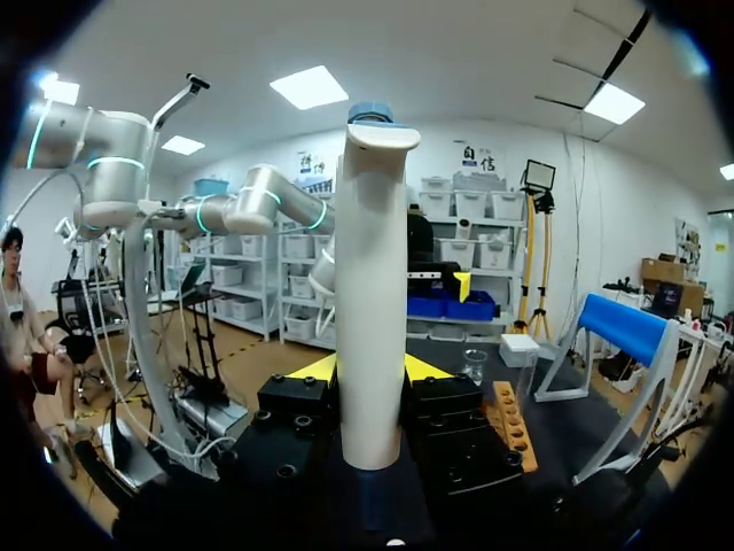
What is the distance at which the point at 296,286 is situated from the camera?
2.456m

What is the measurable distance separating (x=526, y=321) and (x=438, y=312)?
1117mm

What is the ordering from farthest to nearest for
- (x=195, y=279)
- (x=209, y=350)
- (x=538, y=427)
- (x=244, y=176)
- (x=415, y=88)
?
1. (x=244, y=176)
2. (x=209, y=350)
3. (x=415, y=88)
4. (x=195, y=279)
5. (x=538, y=427)

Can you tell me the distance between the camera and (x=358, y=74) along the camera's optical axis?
5.416 feet

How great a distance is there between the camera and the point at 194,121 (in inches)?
79.14

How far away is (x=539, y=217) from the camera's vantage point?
6.713 feet

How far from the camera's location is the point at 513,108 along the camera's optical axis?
178.7 cm

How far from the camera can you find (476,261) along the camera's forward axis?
1951mm

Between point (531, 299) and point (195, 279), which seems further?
point (531, 299)

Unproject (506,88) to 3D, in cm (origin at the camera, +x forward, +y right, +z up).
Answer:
(150.8, 124.2, 164.9)

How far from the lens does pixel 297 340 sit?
7.949 ft

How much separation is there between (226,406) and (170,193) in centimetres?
557.5

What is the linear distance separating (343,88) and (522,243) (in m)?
2.317

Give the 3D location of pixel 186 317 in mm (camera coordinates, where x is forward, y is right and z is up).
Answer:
(2950, -2926, -777)

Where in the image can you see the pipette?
(373, 287)

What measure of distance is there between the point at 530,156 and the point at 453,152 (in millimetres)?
908

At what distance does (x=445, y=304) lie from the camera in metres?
1.922

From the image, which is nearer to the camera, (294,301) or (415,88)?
(415,88)
